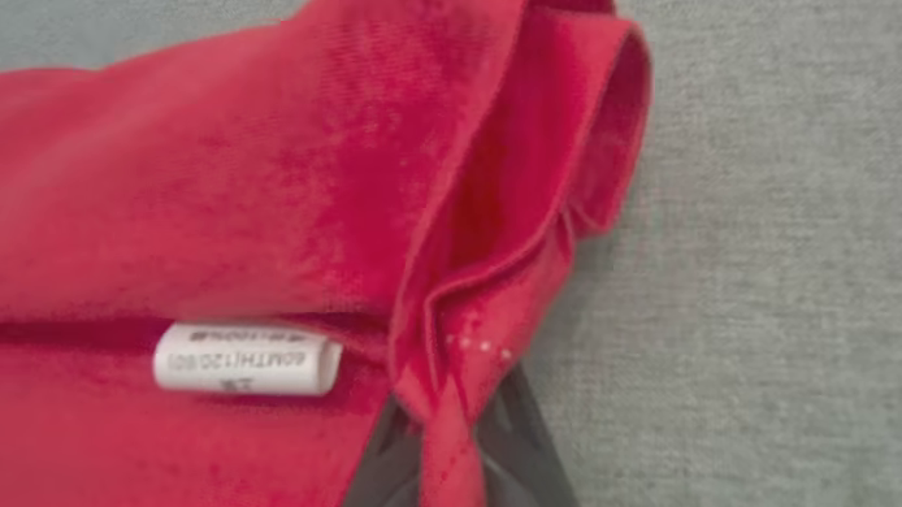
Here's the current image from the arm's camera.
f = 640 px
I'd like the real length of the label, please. 29 mm
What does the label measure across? 11 mm
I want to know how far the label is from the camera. 96 mm
